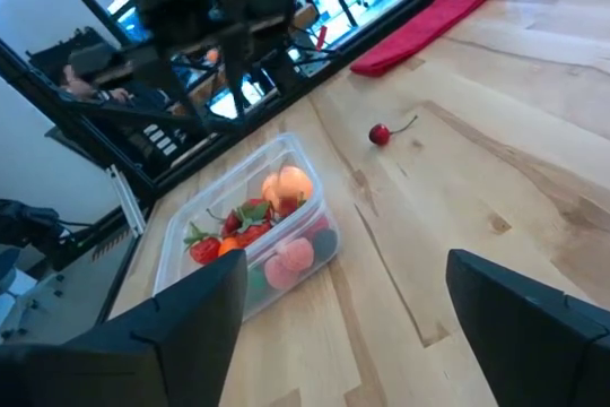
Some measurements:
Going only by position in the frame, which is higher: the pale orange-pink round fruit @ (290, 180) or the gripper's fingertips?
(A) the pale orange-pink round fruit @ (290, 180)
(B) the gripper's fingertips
A
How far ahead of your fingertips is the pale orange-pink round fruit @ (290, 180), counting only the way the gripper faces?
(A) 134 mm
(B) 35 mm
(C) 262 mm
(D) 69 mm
C
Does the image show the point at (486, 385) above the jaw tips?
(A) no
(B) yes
A
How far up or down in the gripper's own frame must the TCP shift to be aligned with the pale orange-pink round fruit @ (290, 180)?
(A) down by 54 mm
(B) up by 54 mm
A
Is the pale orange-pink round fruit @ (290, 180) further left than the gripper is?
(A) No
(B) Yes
B
